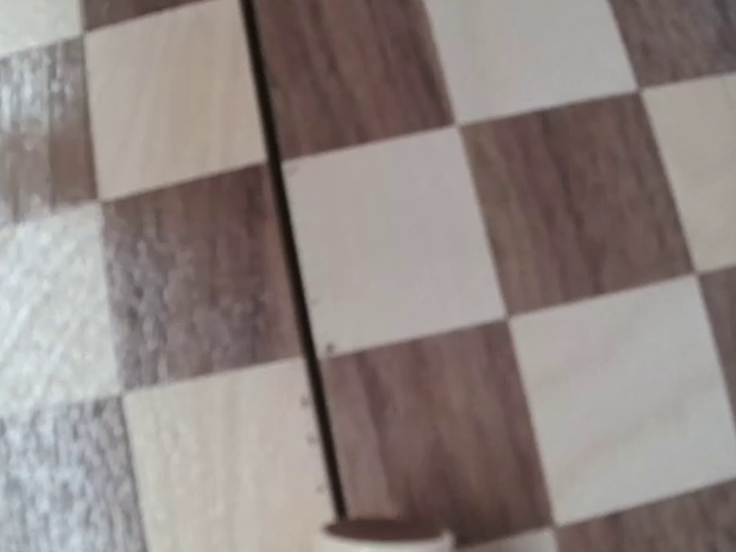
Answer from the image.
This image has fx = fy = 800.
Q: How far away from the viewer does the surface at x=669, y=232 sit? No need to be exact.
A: 5 inches
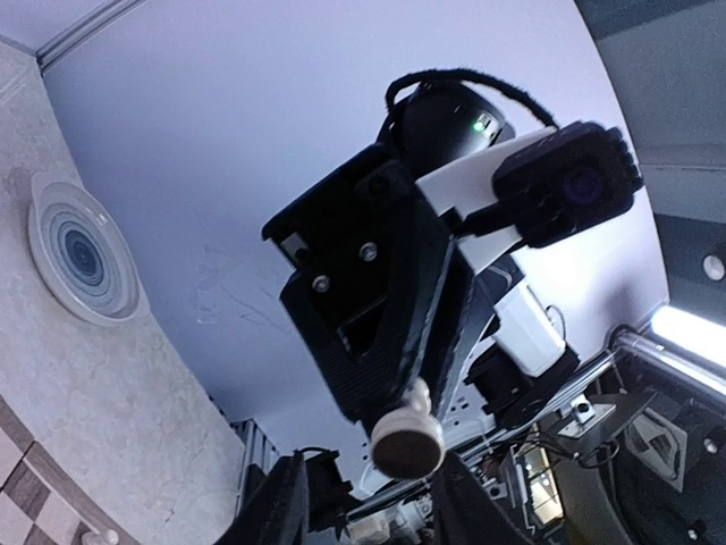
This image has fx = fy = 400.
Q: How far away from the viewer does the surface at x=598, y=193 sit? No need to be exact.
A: 5 inches
